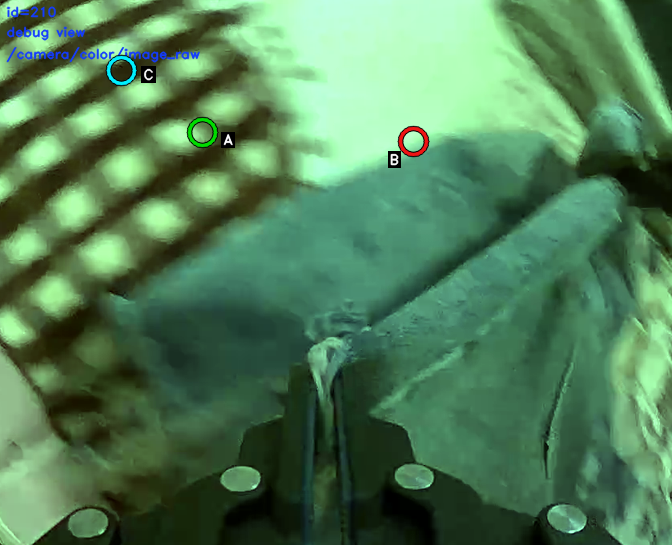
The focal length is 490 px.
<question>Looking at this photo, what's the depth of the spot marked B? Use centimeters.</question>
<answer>21.4 centimetres</answer>
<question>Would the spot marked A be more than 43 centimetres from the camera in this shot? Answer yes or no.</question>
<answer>no</answer>
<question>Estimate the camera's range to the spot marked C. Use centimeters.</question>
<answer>16.2 centimetres</answer>
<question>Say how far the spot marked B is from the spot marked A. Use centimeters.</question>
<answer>9.5 centimetres</answer>
